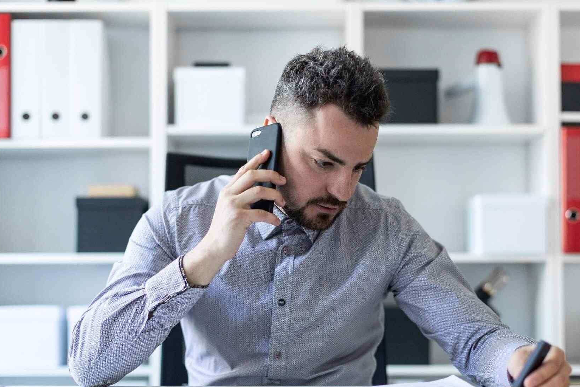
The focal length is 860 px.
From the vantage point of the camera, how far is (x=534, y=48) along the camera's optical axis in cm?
288

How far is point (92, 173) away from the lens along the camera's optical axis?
2996 millimetres

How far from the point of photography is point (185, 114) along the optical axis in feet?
8.94

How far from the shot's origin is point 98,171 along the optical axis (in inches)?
118

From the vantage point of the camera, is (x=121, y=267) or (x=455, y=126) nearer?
(x=121, y=267)

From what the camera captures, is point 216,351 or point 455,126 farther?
point 455,126

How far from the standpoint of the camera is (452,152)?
117 inches

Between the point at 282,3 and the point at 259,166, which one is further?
the point at 282,3

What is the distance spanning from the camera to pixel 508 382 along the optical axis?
4.01 feet

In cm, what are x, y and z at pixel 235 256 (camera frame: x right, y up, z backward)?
(-10, -11, -156)

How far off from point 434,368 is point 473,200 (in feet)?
1.81

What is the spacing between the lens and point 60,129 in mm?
2719

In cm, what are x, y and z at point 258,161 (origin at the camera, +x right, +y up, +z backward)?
(-5, 5, -144)

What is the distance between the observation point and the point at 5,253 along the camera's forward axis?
299 centimetres

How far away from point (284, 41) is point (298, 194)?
5.16ft

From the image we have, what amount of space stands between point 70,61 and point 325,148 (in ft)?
4.92

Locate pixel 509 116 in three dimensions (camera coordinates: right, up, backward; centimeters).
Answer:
(76, 26, -296)

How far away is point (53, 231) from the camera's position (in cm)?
298

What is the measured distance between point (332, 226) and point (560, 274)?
1283 mm

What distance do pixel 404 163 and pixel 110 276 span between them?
5.40 feet

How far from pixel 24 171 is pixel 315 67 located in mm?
1761
